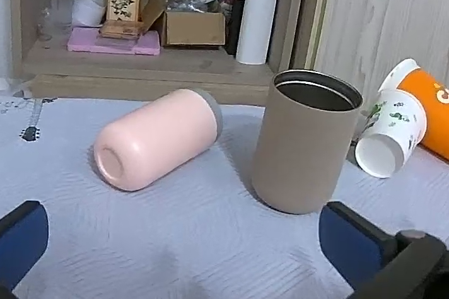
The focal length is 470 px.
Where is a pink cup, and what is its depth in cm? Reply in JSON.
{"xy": [154, 139], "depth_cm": 37.7}
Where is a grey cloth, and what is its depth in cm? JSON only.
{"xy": [173, 276], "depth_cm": 30.6}
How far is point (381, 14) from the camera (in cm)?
73.4
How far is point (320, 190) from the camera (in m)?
0.368
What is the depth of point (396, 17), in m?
0.738
